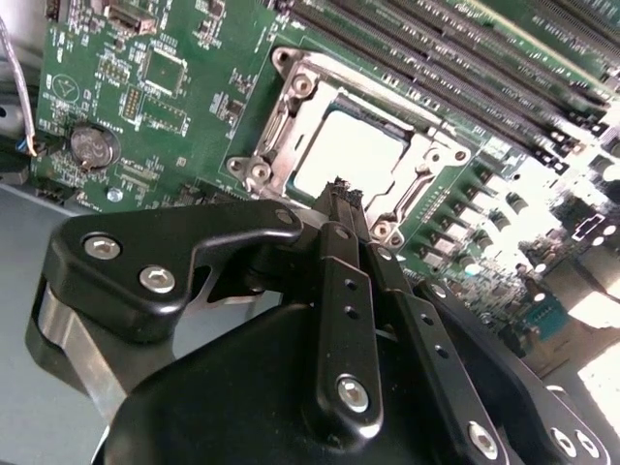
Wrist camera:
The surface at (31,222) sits 189mm from the camera.
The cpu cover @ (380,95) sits 170mm from the camera.
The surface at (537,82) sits 162mm from the camera.
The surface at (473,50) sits 156mm from the camera.
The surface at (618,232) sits 198mm from the camera.
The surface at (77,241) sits 72mm from the camera.
